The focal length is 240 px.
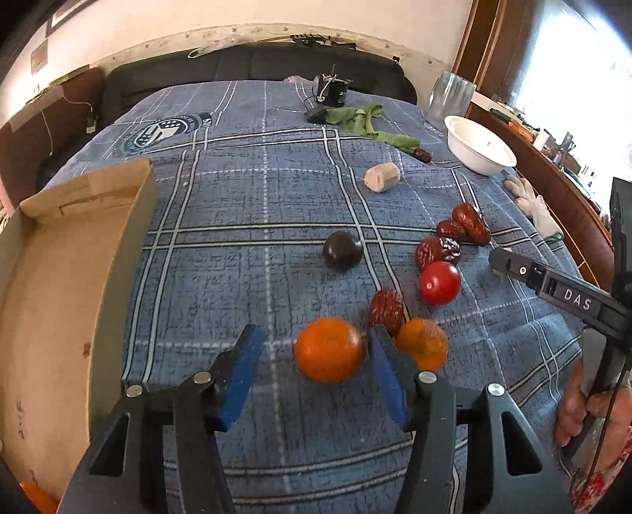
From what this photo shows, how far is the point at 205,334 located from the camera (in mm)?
119

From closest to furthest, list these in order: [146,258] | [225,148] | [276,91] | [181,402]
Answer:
[181,402] < [146,258] < [225,148] < [276,91]

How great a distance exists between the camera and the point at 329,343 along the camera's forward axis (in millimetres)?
104

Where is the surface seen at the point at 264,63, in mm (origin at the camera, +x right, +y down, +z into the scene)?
(-247, -992, 860)

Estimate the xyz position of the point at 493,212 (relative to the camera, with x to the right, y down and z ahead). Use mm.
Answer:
(215, -65, 229)

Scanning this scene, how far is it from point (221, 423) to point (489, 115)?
1.161m

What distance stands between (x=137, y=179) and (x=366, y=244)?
7.68 inches

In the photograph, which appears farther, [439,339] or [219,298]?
[219,298]

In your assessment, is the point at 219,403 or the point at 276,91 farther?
the point at 276,91

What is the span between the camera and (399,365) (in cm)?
8.1

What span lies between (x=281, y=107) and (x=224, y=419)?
0.424 meters

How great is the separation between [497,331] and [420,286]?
0.084m

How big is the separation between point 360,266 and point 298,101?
37.2 cm

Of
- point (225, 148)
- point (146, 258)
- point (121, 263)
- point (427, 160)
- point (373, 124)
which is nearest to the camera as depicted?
point (121, 263)

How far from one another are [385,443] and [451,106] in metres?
0.557

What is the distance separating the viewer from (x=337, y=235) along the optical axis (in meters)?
0.157

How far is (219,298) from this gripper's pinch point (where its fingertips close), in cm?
5.8

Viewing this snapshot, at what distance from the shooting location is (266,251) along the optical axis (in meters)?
0.161

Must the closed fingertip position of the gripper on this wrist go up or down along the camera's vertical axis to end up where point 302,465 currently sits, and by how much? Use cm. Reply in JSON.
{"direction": "down", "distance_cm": 5.8}

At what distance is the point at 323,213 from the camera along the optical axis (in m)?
0.192

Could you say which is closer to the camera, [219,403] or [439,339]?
[219,403]

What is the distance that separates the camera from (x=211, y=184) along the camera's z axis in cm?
19.2

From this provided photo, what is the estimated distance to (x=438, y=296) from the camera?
0.460 ft

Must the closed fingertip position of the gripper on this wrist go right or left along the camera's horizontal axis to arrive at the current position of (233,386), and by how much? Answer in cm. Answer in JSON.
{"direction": "left", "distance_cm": 2.8}

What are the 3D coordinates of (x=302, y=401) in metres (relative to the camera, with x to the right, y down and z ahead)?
(-0.006, 0.067, 0.107)

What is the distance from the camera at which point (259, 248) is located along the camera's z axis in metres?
0.161

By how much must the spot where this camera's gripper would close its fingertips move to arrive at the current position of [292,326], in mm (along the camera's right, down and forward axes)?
(-12, -1, 1)
